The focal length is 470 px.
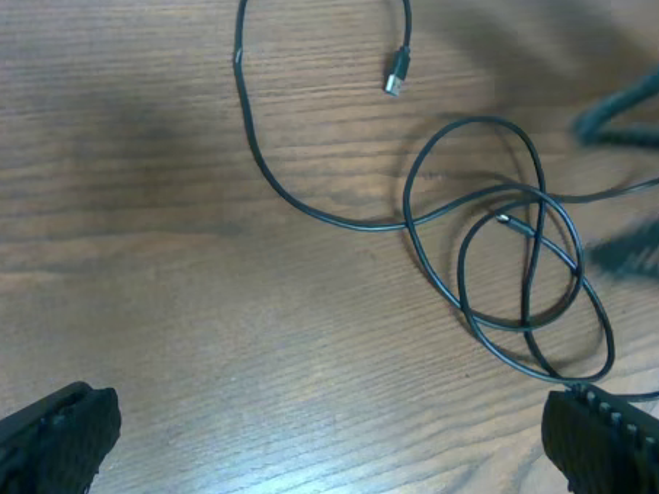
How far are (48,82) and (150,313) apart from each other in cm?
15.7

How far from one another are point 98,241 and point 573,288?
32.7cm

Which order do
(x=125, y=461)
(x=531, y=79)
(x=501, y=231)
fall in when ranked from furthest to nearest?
(x=531, y=79), (x=501, y=231), (x=125, y=461)

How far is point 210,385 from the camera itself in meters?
0.27

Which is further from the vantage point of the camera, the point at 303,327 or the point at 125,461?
the point at 303,327

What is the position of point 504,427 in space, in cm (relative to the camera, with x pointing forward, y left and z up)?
(30.8, -11.5, -11.9)

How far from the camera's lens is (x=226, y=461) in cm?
26.1

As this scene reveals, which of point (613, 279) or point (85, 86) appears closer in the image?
point (85, 86)

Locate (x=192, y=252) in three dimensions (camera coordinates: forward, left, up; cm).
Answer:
(28.6, 8.2, -0.3)

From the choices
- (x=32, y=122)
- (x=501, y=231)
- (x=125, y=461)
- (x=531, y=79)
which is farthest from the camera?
(x=531, y=79)

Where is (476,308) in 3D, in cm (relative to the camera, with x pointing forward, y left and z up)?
(32.6, -10.2, -4.3)

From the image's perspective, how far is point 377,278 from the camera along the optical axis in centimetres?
31.3

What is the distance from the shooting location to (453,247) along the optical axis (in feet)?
1.09

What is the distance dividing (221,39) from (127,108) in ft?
0.27

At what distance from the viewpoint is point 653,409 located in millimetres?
342

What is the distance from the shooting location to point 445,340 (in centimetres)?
31.4

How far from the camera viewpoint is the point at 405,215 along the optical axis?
0.32 m

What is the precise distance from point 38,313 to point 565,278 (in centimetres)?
34.8

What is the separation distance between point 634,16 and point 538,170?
23.4cm

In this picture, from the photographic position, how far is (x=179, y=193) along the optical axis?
0.961 ft

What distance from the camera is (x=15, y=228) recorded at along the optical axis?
263 millimetres

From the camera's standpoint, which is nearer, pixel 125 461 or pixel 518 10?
pixel 125 461

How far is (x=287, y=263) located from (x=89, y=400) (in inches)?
8.46
